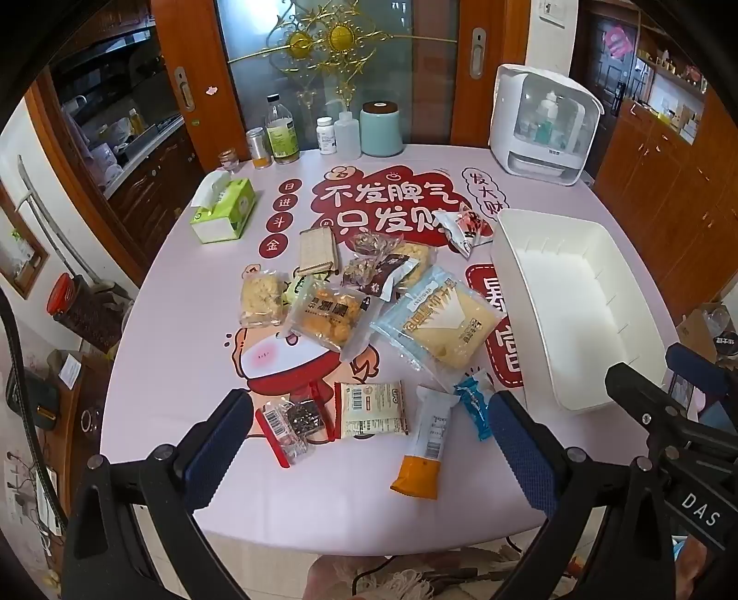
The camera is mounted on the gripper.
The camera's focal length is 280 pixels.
- the orange-ended packet at [422, 447] or the empty white bin at [567, 300] nearer to camera
Use a full sentence.
- Of the two, the orange-ended packet at [422, 447] and the empty white bin at [567, 300], the one nearest the camera is the orange-ended packet.
- For the white appliance at [544, 122] and the pink table at [184, 350], how much farther from the camera is the first? Use a full sentence.
- The front-to-back separation from the pink table at [184, 350] back to the white appliance at [544, 122] is 9.3 centimetres.
- How far from the camera would you say the surface at [239, 110] is? Use a full sentence.
- The surface at [239, 110] sits 58.1 centimetres from the camera.
- So which is further, the teal canister at [382, 129] or the green tissue box at [223, 209]? Use a full sentence.
- Of the teal canister at [382, 129] and the green tissue box at [223, 209], the camera is farther from the teal canister.
